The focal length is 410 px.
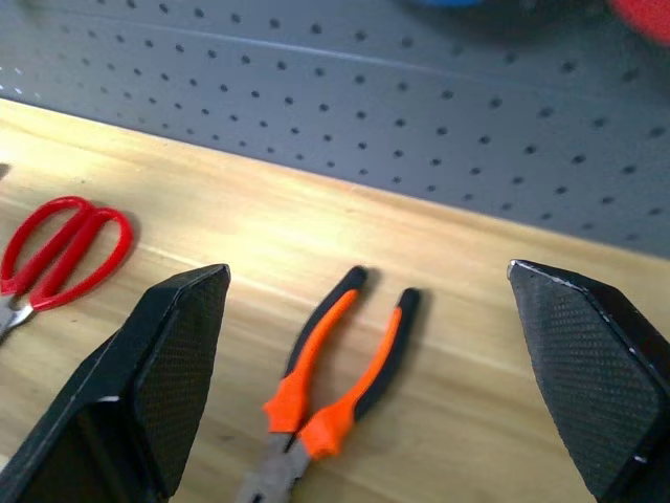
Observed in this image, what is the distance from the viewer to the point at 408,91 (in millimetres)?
244

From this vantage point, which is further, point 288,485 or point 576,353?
point 288,485

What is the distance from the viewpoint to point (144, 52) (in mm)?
297

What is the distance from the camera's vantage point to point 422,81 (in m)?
0.233

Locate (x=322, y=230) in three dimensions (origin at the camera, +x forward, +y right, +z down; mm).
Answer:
(279, -3, -15)

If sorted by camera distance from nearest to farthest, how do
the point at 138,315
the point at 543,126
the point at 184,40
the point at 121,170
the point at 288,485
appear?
the point at 138,315 < the point at 288,485 < the point at 543,126 < the point at 184,40 < the point at 121,170

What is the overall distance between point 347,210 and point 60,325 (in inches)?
7.94

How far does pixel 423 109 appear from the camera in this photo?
0.252 meters

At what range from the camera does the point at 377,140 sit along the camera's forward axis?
28.9 cm

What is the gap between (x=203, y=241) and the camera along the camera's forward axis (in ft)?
0.943

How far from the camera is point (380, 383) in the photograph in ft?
0.688

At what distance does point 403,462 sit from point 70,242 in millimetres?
272

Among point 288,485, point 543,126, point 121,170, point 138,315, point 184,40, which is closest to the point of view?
point 138,315

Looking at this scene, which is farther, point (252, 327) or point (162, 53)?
point (162, 53)

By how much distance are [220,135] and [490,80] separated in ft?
0.720

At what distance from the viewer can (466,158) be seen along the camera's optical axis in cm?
27.2

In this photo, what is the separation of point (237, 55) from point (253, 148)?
0.086m

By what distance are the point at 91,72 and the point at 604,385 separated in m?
0.402

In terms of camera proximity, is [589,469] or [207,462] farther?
[207,462]

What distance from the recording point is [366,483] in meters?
0.194

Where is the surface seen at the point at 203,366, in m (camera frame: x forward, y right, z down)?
(0.083, -0.025, 0.023)

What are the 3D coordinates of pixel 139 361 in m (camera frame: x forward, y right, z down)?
(0.062, -0.028, 0.016)

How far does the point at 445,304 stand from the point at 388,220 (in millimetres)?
69
